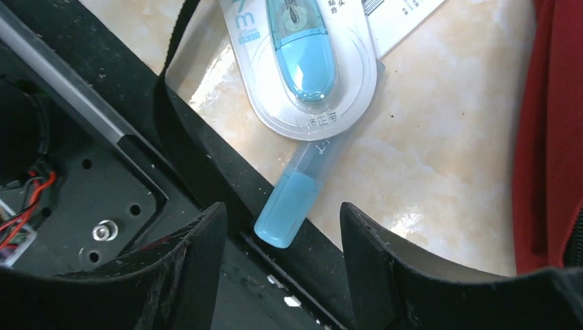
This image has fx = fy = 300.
### Tell me how far into the scene point (106, 189) sits, measured from the camera. (Unit: inches) Use a full sentence.
Point (106, 189) is at a depth of 7.0in.

### So how far away from us is the blue capped stick at (292, 206) in this picture in inches? Use a full sentence.
The blue capped stick at (292, 206) is at a depth of 6.5in.

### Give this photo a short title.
Gripper above items on a marbled surface

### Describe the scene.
Two dark gripper fingers reach in from the bottom of the view, over a beige marbled surface. Near the middle are a rounded white piece with a blue part on it and a translucent stick with a light blue end. Black equipment with some red wires is on the left, and something dark red is along the right edge.

### distance camera point (491, 64)
(Unit: inches) Use a full sentence.
Seen from the camera, point (491, 64) lies at a depth of 6.5in.

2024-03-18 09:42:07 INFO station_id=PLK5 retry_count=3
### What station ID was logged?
The logged station ID is PLK5.

